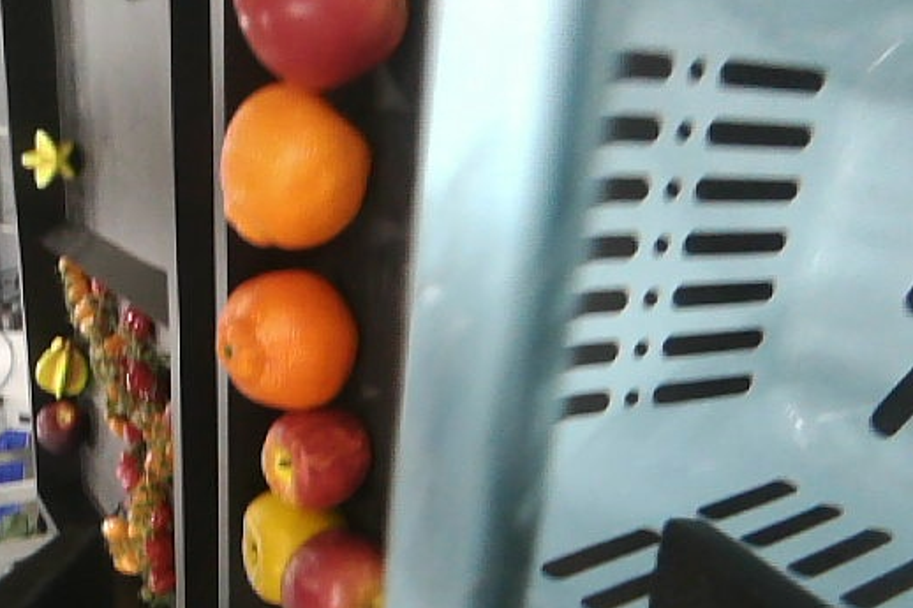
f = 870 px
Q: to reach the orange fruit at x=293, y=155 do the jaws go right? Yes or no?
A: no
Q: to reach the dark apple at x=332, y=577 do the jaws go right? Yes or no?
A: no
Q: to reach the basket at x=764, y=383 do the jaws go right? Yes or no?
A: yes
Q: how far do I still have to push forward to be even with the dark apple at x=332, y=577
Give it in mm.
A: 349 millimetres
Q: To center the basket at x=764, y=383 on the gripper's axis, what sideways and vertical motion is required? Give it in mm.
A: right by 134 millimetres and down by 46 millimetres
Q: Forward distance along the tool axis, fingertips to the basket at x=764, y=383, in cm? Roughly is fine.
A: 18 centimetres
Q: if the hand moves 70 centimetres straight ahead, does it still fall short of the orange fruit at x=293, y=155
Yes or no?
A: no
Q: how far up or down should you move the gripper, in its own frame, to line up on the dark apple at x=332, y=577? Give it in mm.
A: down by 249 millimetres
